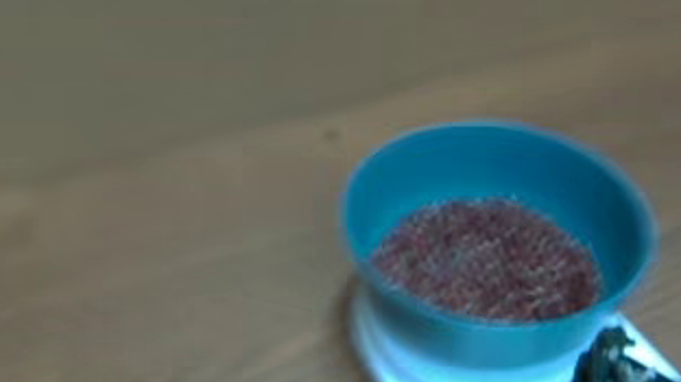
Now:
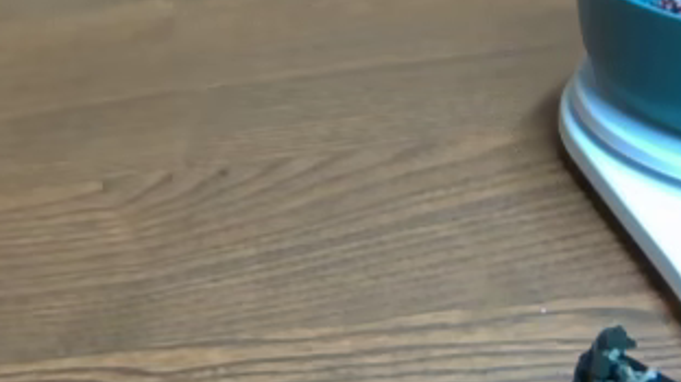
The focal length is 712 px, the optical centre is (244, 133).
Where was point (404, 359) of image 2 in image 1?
out of view
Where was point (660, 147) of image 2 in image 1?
[415, 361]
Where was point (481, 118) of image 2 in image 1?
[296, 316]
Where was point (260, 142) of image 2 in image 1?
[117, 365]
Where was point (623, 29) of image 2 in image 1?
[376, 293]
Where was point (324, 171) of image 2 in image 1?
out of view
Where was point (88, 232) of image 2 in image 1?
out of view
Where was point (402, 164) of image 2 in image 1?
[235, 376]
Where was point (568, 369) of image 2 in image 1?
out of view
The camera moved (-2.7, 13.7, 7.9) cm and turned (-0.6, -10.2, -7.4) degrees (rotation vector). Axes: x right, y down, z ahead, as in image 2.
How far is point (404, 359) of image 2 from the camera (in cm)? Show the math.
Same point in image 1: out of view, so can't triangulate
Depth by eye ≈ 27.2 cm
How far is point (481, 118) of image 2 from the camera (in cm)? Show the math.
Same point in image 1: (296, 316)
Lens distortion: small
With the camera's turn undone = (296, 316) rotated by (0.6, 10.2, 7.4) degrees = (401, 326)
Shift in y = 326 − 118 = 208 px
Pixels from centre = 326 − 133 = 193 px
Depth = (focal length × move down − pixels from centre × move ahead) / shift = (712 × 13.7 − 193 × 7.9) / 208 = (9754.4 − 1524.7) / 208 = 8229.7 / 208 = 39.6 cm
